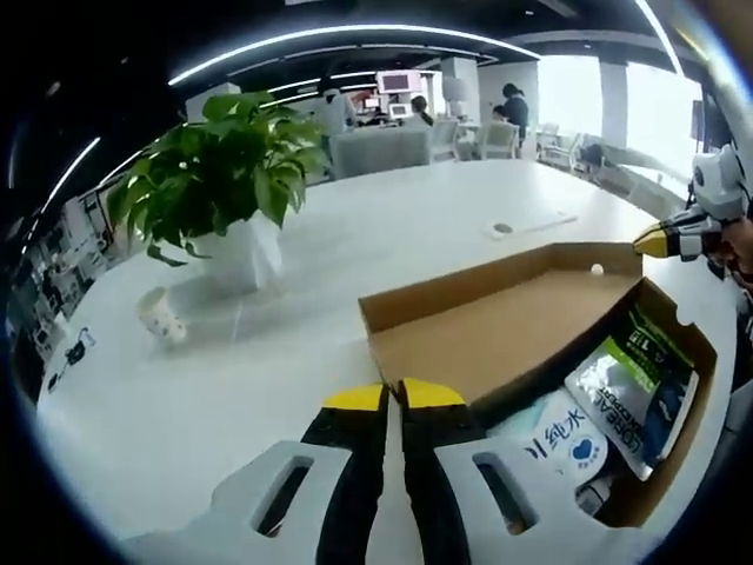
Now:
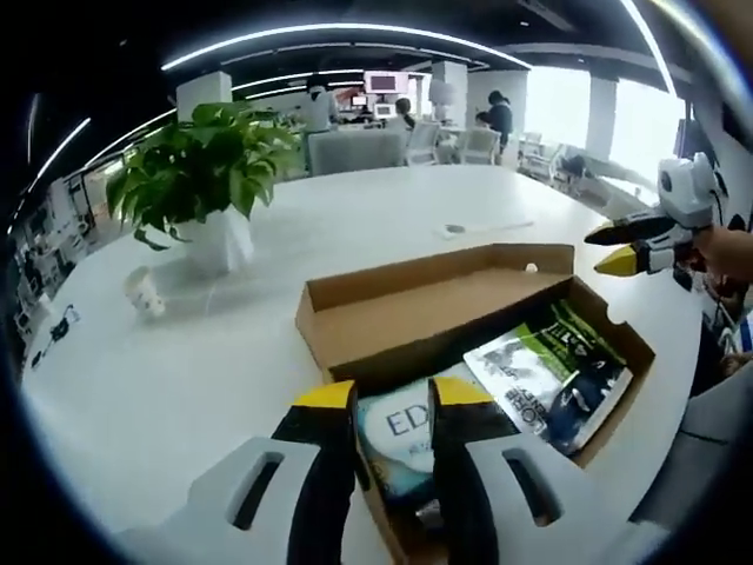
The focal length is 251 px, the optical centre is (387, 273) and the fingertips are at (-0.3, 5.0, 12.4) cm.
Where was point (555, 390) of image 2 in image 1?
[645, 403]
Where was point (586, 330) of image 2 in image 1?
[659, 334]
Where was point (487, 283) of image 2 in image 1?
[553, 287]
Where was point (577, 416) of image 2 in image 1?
[663, 427]
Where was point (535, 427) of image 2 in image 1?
[633, 446]
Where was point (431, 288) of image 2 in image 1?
[496, 298]
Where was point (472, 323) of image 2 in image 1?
[570, 345]
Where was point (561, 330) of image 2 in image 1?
[640, 337]
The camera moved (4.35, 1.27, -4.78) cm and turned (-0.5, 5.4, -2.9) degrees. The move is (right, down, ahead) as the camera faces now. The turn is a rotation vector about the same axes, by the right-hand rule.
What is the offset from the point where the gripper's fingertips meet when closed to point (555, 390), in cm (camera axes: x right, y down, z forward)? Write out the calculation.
Same point in image 1: (645, 403)
Lens distortion: too large to triangulate
Estimated depth ≈ 15.4 cm
Right of the camera ≈ 13.9 cm
Down from the camera ≈ 9.6 cm
Offset = (right, down, depth) − fingertips = (13.9, 9.6, 15.4) − (-0.3, 5.0, 12.4) = (14.2, 4.6, 3.0) cm
Would closing now pinch that exact spot? no
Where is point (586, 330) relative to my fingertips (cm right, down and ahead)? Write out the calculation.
Same point in image 1: (659, 334)
Lens distortion: too large to triangulate
Estimated depth ≈ 20.3 cm
Right of the camera ≈ 21.7 cm
Down from the camera ≈ 6.2 cm
Offset = (right, down, depth) − fingertips = (21.7, 6.2, 20.3) − (-0.3, 5.0, 12.4) = (22.0, 1.2, 7.9) cm
Would closing now pinch that exact spot? no
